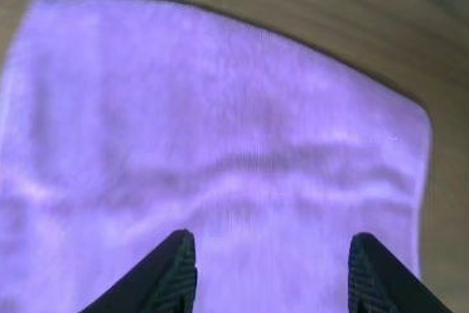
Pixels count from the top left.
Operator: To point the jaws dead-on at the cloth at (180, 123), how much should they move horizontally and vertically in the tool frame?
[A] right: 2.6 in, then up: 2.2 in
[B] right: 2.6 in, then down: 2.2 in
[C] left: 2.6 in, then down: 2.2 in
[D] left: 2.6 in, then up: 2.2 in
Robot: [C] left: 2.6 in, then down: 2.2 in
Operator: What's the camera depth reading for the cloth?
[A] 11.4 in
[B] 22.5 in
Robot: [A] 11.4 in
